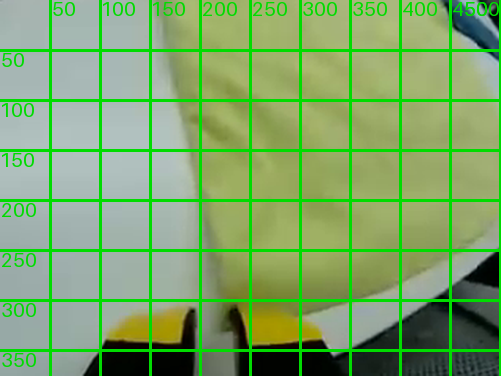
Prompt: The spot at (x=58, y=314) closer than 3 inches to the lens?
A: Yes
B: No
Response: B

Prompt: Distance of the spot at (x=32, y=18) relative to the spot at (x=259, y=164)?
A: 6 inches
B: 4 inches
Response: A

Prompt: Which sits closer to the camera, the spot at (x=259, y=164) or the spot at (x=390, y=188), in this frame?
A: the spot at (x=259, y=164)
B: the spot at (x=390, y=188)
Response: A

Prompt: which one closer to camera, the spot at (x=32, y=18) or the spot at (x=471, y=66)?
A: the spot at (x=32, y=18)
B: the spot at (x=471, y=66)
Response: A

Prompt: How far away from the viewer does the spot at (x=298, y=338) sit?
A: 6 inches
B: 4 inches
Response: B

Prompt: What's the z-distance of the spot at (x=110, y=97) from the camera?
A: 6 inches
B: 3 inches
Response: A

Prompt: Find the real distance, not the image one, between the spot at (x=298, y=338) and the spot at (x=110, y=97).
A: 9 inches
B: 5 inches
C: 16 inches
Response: B

